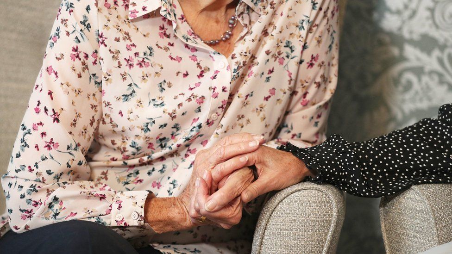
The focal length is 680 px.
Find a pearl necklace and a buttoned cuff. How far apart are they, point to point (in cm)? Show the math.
Pearl necklace: at (225, 34), depth: about 126.5 cm
Buttoned cuff: at (128, 208), depth: about 109.9 cm
Offset across the image: about 34.5 cm
Depth offset = 126.5 - 109.9 = 16.6 cm
Total distance = sqrt(offset across the image^2 + depth offset^2) = sqrt(34.5^2 + 16.6^2) = 38.3 cm
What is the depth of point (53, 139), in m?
1.103
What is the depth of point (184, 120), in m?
1.221
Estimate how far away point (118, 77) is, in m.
1.166
